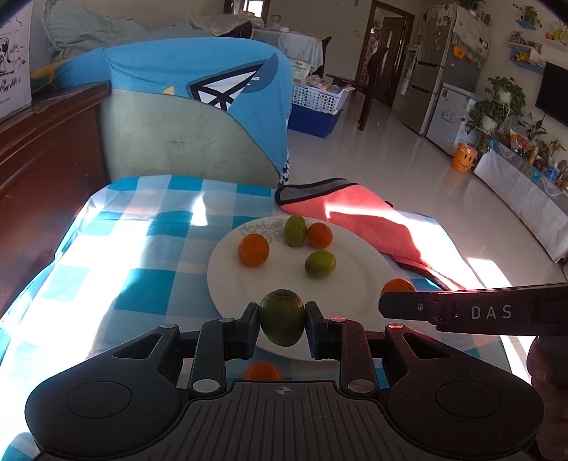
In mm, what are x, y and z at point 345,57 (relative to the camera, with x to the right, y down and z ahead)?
(1025, -3177, 3588)

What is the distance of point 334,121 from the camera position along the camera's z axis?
5.556ft

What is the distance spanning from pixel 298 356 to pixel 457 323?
12.9 cm

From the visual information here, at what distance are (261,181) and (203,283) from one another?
9.02 inches

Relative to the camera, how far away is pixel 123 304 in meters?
0.22

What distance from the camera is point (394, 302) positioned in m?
0.16

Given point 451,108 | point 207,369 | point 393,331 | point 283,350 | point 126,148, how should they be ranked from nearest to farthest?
point 207,369 → point 393,331 → point 283,350 → point 126,148 → point 451,108

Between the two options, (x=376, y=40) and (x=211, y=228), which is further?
(x=376, y=40)

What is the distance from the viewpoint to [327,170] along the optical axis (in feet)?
4.30

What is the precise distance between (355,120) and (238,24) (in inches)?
57.39

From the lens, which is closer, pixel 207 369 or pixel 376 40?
pixel 207 369

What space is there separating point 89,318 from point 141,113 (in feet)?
1.01

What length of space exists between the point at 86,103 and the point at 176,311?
0.31 metres

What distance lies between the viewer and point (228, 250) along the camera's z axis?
283mm

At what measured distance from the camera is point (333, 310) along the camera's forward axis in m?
0.25

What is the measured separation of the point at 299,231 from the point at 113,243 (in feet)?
0.76

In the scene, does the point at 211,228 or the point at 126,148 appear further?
the point at 126,148

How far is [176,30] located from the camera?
86.4 centimetres

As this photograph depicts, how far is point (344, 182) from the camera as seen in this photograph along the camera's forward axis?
0.41m

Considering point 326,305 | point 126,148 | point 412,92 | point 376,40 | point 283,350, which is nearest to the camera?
point 283,350

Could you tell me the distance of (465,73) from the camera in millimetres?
1936

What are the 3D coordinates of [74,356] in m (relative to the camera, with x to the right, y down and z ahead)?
(-0.187, 0.100, 0.164)

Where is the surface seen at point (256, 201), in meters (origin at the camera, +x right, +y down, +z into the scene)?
(-0.043, -0.066, 0.396)
